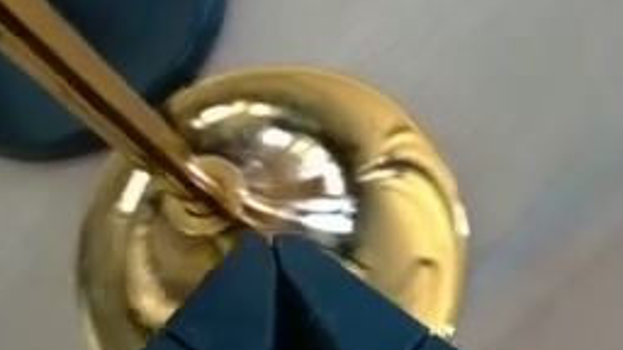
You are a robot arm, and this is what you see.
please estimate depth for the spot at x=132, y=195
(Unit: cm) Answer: 13.8 cm
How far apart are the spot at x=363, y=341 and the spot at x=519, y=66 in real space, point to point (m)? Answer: 0.080 m
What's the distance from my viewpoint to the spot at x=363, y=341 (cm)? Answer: 7.5 cm
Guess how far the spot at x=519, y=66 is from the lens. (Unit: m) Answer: 0.141 m
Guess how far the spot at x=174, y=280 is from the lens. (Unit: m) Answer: 0.131 m
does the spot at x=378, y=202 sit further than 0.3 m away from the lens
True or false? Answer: False
